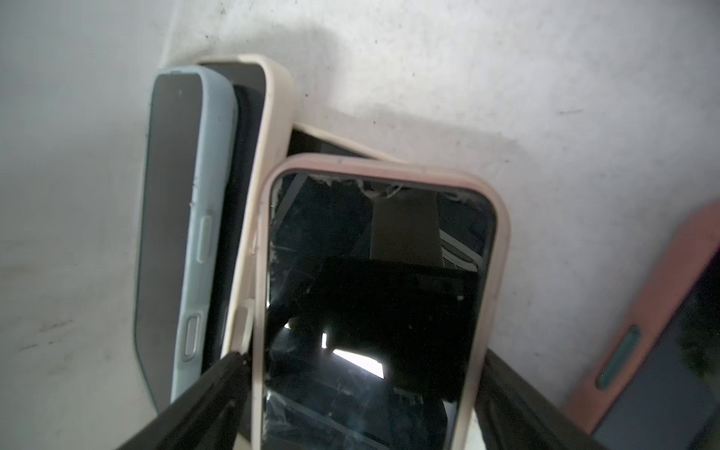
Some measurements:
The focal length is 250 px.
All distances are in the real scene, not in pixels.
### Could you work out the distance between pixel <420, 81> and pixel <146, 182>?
13.6 cm

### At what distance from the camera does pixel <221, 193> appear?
9.6 cm

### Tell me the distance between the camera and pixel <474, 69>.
8.3 cm

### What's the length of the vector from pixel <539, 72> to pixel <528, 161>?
2.5 cm

